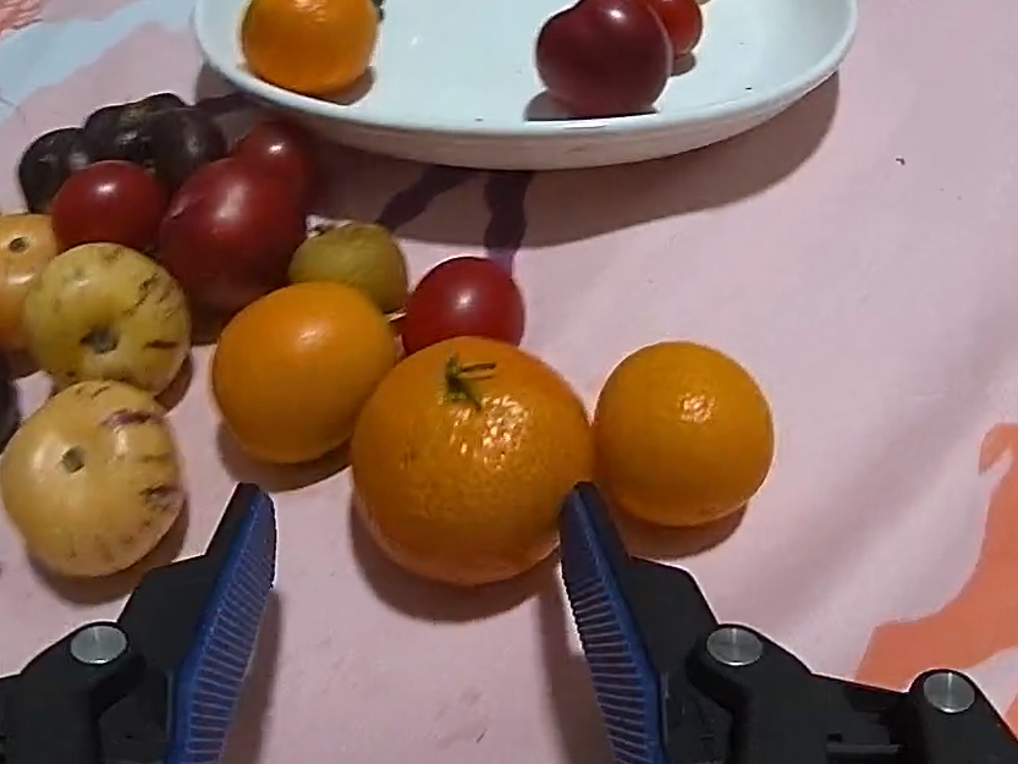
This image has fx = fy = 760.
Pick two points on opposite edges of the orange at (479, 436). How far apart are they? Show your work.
True span ≈ 4.3 cm
Opposite edges: (409, 570), (524, 352)
Apparent span = √((524 − 409)² + (570 − 352)²) = 246 px
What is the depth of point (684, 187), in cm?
21.3
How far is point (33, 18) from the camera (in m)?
0.366
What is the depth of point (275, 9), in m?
0.228
